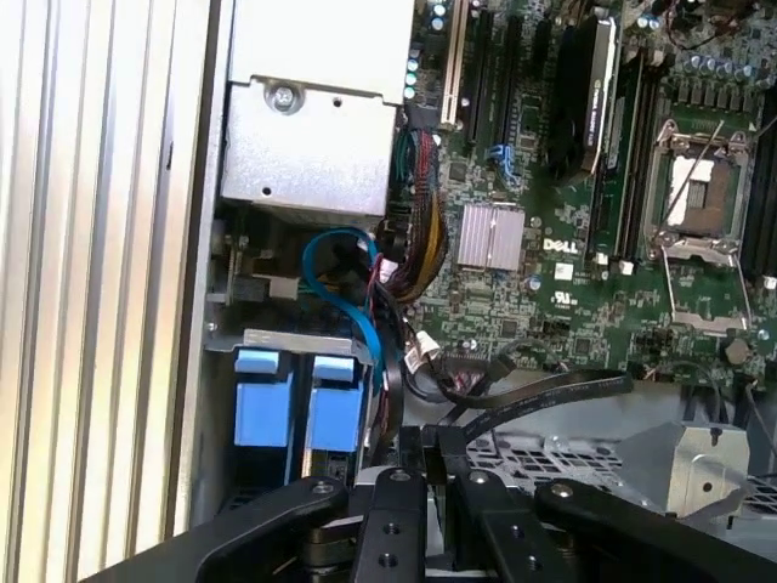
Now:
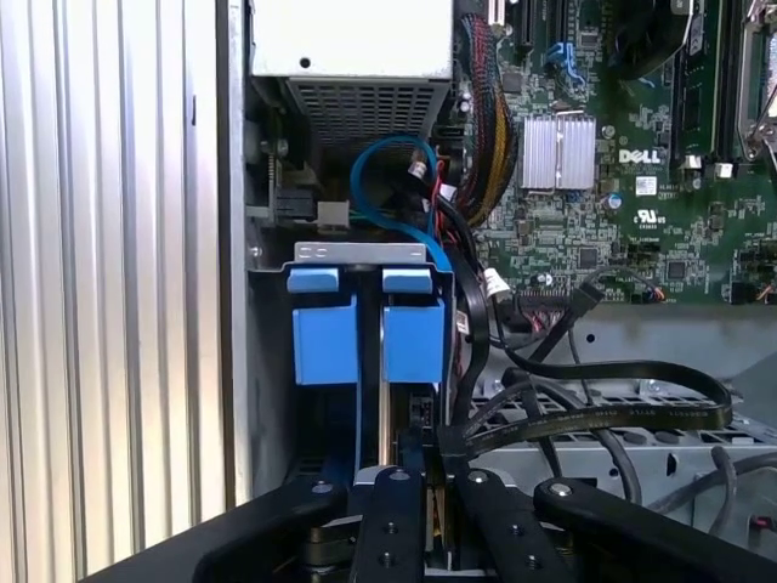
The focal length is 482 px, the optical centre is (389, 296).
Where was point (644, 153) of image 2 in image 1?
[564, 243]
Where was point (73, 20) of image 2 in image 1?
[63, 62]
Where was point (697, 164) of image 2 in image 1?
[605, 261]
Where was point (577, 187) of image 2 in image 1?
[504, 268]
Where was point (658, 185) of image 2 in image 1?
[574, 272]
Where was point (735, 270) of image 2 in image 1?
[631, 350]
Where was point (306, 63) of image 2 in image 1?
[268, 191]
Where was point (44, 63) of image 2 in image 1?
[30, 98]
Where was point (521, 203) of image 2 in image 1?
[455, 276]
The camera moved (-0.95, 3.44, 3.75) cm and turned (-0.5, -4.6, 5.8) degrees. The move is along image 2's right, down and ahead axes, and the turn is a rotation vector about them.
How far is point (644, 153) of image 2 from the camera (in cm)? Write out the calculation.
Match in image 1: (564, 243)
Lens distortion: small
With the camera's turn undone = (564, 243) rotated by (0.5, 4.6, -5.8) degrees = (603, 217)
Disparity in y = 217 − 153 = 64 px
Pixels from centre = 217 − 296 = -79 px
Depth = (focal length × move down − pixels from centre × move ahead) ÷ disparity = (482 × 3.44 − (-79) × 3.75) ÷ 64 = (1658.08 − (-296.25)) ÷ 64 = 1954.33 ÷ 64 = 30.5 cm
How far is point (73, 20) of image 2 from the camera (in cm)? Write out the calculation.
Match in image 1: (63, 62)
Lens distortion: small
With the camera's turn undone = (63, 62) rotated by (0.5, 4.6, -5.8) degrees = (95, 99)
Disparity in y = 99 − 20 = 79 px
Pixels from centre = 99 − 296 = -197 px
Depth = (focal length × move down − pixels from centre × move ahead) ÷ disparity = (482 × 3.44 − (-197) × 3.75) ÷ 79 = (1658.08 − (-738.75)) ÷ 79 = 2396.83 ÷ 79 = 30.3 cm
